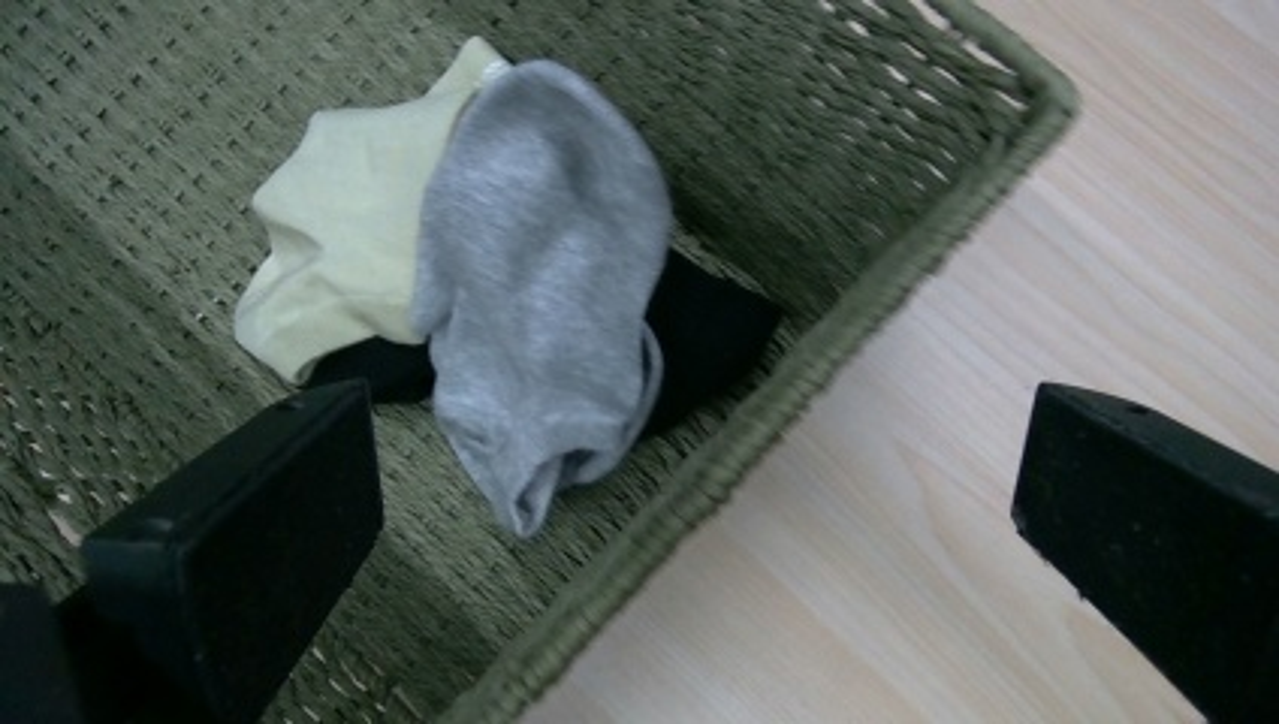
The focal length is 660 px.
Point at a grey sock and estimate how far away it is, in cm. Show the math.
Location: (544, 203)
Edge pixels: (521, 535), (557, 66)
Size in the image = sqrt((557 - 521)**2 + (535 - 66)**2) = 470 px
True size ~ 13.9 cm
Depth = focal length * true size / size in the image = 660 * 13.9 / 470 = 19.5 cm
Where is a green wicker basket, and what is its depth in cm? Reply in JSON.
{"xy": [846, 119], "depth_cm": 20.2}
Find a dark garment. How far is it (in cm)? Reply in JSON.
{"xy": [713, 321], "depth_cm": 22.3}
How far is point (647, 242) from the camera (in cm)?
19.3
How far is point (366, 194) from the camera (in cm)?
23.1
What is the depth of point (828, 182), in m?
0.240
